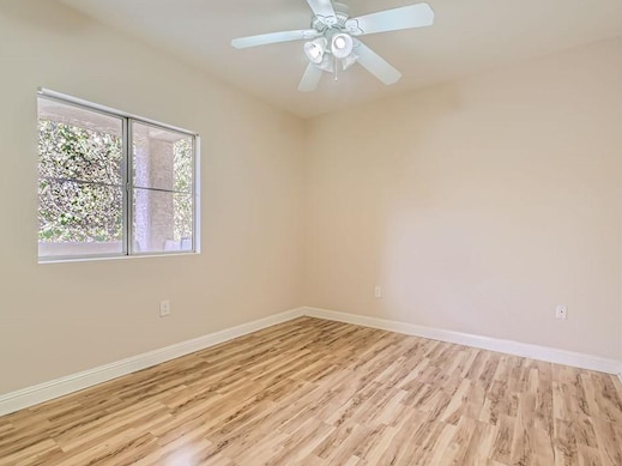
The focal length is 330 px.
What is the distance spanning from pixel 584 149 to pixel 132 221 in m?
3.63

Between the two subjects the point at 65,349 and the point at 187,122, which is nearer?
the point at 65,349

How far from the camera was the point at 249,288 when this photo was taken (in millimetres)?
3568

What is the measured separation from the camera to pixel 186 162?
121 inches

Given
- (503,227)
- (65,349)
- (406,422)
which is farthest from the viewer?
(503,227)

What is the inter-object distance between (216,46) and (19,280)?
2.09 metres

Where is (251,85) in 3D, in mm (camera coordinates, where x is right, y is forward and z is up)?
(-581, 3327, 1467)

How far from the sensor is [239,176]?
11.3 ft

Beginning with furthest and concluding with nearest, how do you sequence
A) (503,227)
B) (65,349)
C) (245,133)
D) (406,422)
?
(245,133) → (503,227) → (65,349) → (406,422)

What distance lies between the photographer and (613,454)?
1491mm

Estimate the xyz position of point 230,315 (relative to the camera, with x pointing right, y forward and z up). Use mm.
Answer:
(-788, 3363, -830)

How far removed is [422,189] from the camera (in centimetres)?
331

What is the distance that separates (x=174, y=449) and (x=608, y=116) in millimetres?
3631

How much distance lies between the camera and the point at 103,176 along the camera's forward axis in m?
2.53

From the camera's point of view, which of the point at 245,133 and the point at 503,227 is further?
the point at 245,133

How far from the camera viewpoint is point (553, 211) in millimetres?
2587

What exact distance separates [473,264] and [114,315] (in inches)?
120

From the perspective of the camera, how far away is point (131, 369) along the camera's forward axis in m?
2.61

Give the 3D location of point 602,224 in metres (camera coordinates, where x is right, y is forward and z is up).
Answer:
(2.28, 2.38, 0.06)

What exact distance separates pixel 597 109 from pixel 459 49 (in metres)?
1.18

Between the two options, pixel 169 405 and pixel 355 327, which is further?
pixel 355 327

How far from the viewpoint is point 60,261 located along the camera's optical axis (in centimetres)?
228

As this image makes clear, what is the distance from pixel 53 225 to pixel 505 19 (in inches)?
131
